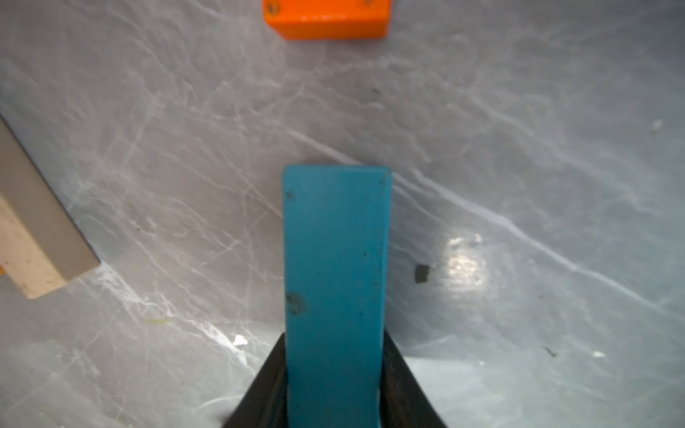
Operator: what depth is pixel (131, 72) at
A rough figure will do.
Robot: roughly 0.08 meters
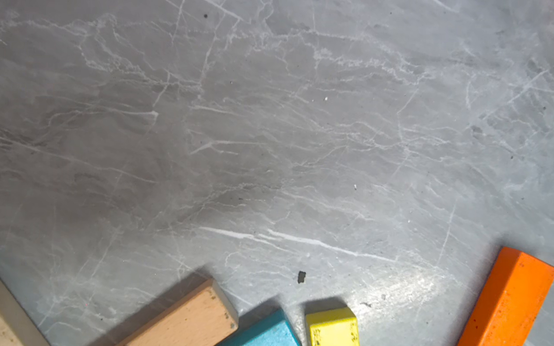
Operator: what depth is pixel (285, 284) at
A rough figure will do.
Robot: roughly 0.18 meters
